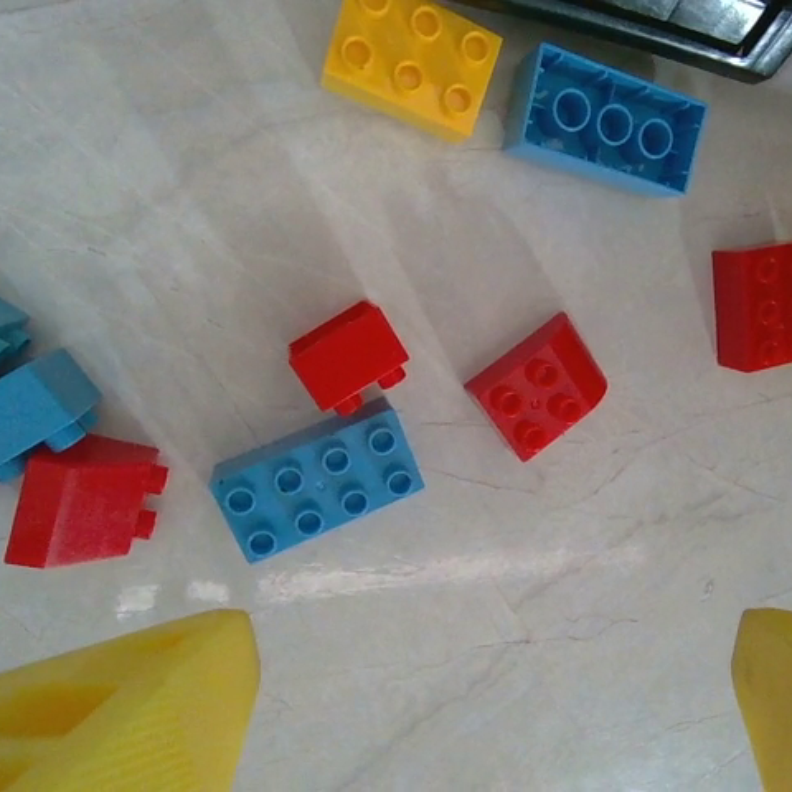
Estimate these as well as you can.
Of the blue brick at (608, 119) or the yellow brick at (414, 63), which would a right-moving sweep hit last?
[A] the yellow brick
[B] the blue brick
[B]
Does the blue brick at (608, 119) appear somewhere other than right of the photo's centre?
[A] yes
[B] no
[B]
